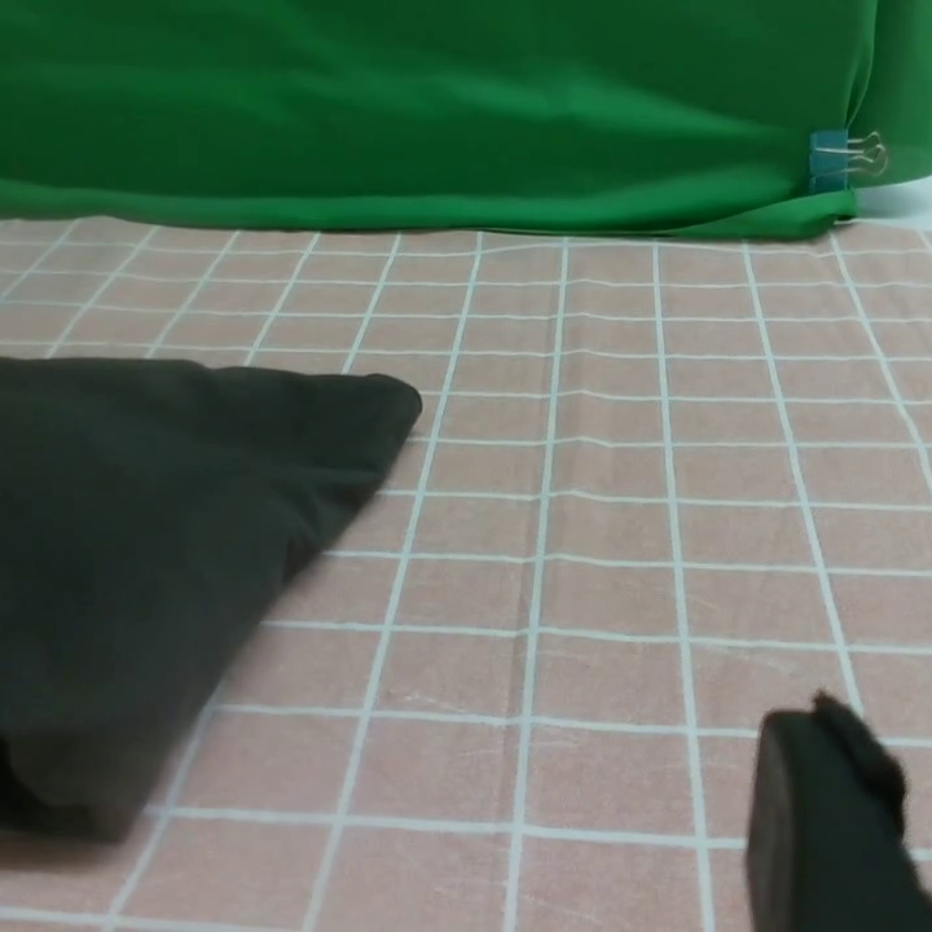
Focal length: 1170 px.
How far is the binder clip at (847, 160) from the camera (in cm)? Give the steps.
Physical size: about 4.6 cm
Edges: (809, 162), (888, 158)
Size in the image = sqrt((888 - 809)^2 + (162 - 158)^2) = 79 px
Distance from the camera = focal length * physical size / size in the image = 1170 * 4.6 / 79 = 68.1 cm
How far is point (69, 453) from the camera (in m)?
0.40
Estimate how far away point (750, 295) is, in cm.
59.6
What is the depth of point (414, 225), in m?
0.69
